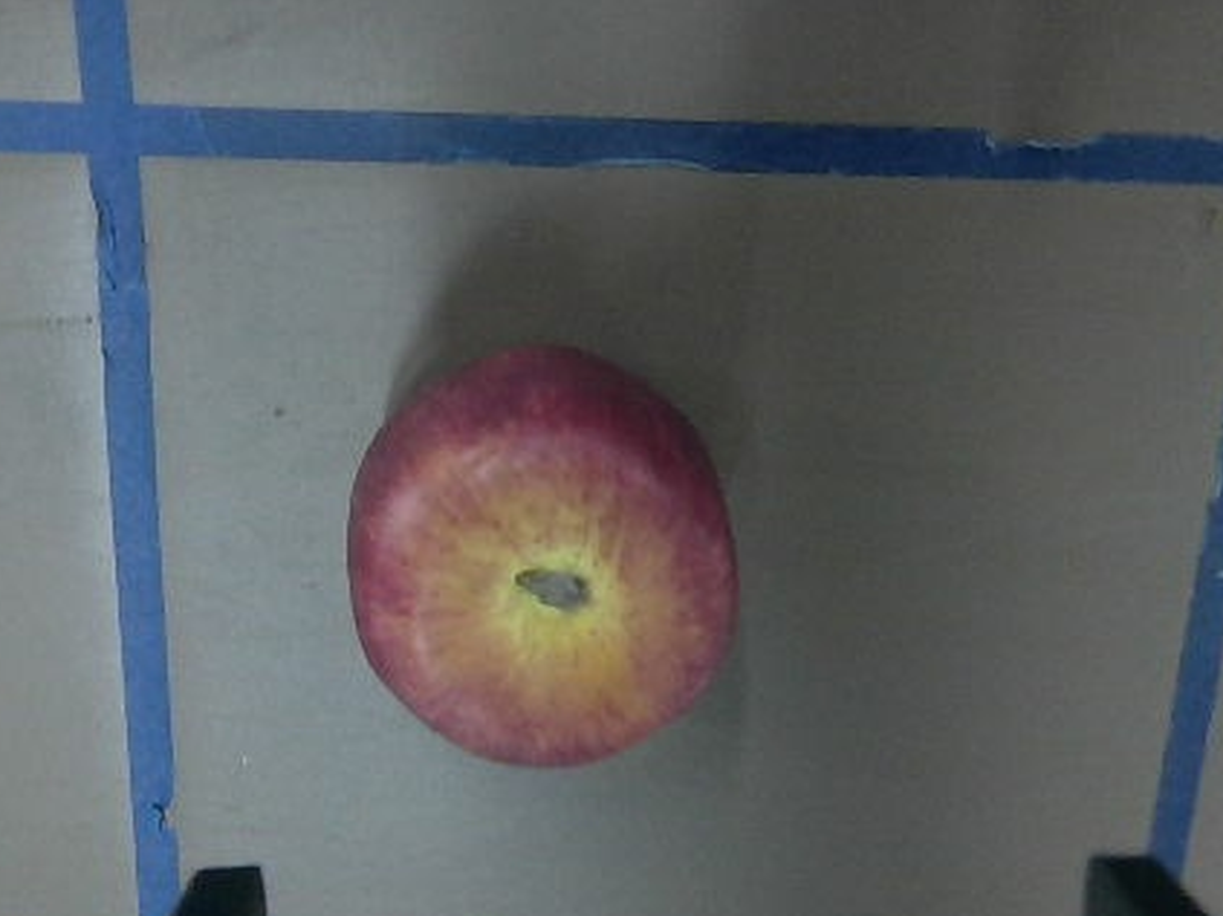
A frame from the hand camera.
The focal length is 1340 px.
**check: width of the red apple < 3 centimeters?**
No

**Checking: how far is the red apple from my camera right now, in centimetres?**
The z-distance from the camera to the red apple is 23 centimeters.

